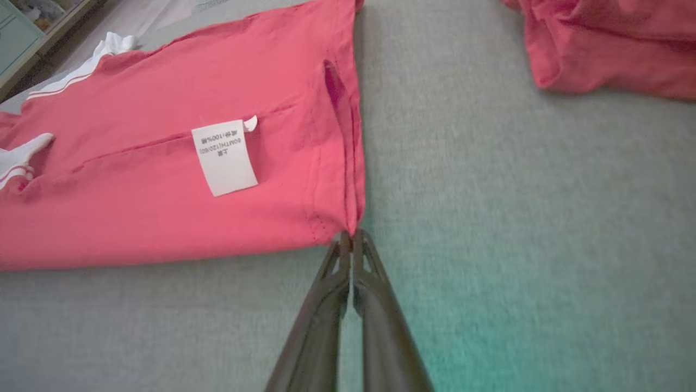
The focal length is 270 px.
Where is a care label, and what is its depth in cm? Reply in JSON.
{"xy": [218, 138], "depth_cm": 13.9}
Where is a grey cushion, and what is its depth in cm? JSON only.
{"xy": [530, 224], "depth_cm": 11.3}
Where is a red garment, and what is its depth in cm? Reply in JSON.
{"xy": [117, 206], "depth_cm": 16.5}
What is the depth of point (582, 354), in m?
0.09
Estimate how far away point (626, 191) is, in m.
0.11
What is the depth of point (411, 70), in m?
0.16
